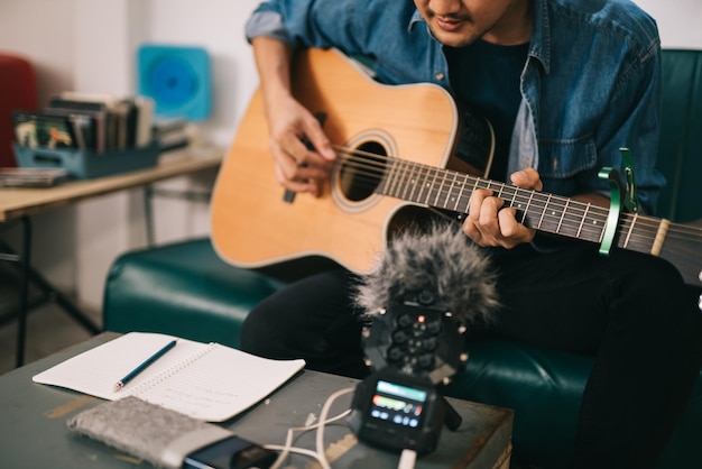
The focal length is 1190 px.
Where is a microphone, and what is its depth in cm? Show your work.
Position in the image: (418, 333)
Endpoints: (389, 448), (445, 223)
Size in pixels = sqrt((445 - 389)**2 + (448 - 223)**2) = 232 px
Physical size ~ 19.5 cm
Depth = focal length * physical size / size in pixels = 1190 * 19.5 / 232 = 100.0 cm
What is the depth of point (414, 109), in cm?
146.4
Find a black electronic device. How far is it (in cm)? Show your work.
Position in the image: (398, 412)
Endpoints: (353, 402), (459, 419)
Size in pixels = sqrt((459 - 353)**2 + (419 - 402)**2) = 107 px
Physical size ~ 8.9 cm
Depth = focal length * physical size / size in pixels = 1190 * 8.9 / 107 = 99.0 cm
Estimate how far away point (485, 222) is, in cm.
125.3
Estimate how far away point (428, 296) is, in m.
1.00
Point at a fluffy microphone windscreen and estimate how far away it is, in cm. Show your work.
Position in the image: (433, 274)
Endpoints: (366, 275), (495, 276)
Size in pixels = sqrt((495 - 366)**2 + (276 - 275)**2) = 129 px
Physical size ~ 11.0 cm
Depth = focal length * physical size / size in pixels = 1190 * 11.0 / 129 = 101.5 cm
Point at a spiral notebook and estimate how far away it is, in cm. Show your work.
Position in the image: (174, 375)
Endpoints: (33, 377), (302, 368)
Size in pixels = sqrt((302 - 33)**2 + (377 - 368)**2) = 269 px
Physical size ~ 25.6 cm
Depth = focal length * physical size / size in pixels = 1190 * 25.6 / 269 = 113.2 cm
